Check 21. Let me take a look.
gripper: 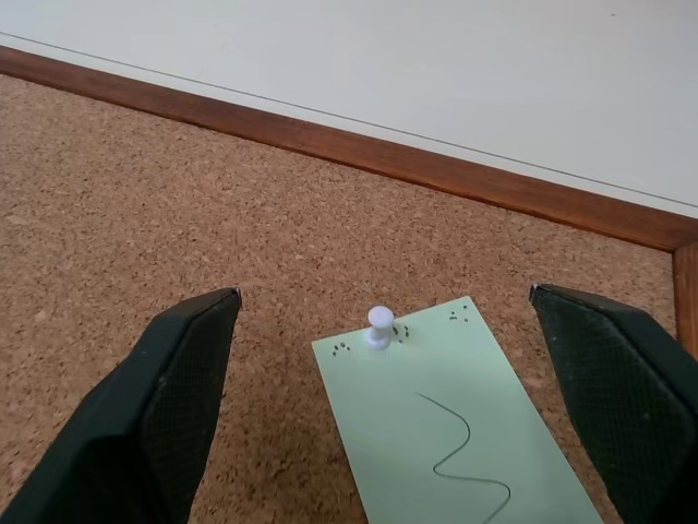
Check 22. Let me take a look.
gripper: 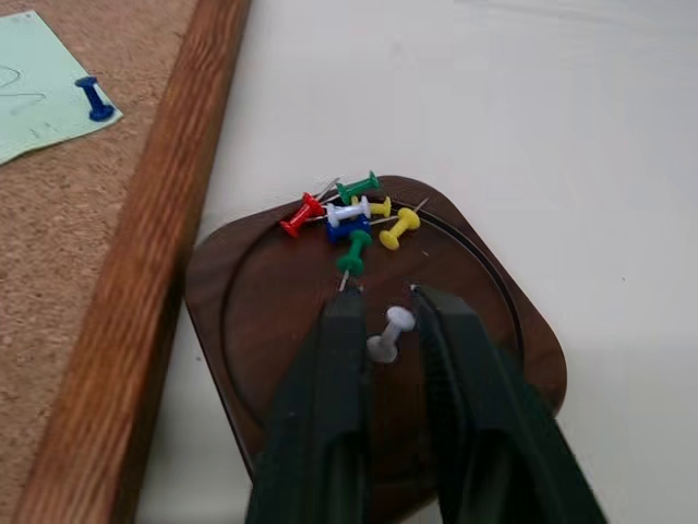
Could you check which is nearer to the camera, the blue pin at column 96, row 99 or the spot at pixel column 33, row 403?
the spot at pixel column 33, row 403
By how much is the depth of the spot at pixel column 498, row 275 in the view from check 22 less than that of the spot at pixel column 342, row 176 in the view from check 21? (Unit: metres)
0.037 m
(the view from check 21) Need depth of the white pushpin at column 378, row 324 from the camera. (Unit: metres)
approx. 0.118 m
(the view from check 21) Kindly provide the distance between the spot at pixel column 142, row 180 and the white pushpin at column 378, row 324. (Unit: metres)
approx. 0.112 m
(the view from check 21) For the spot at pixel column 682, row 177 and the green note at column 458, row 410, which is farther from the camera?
the spot at pixel column 682, row 177
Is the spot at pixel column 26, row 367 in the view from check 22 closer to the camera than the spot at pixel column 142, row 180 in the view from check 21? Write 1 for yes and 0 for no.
1
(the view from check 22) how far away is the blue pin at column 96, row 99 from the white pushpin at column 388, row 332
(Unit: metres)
approx. 0.124 m
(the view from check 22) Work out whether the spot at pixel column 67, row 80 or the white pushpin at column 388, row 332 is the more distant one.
the spot at pixel column 67, row 80
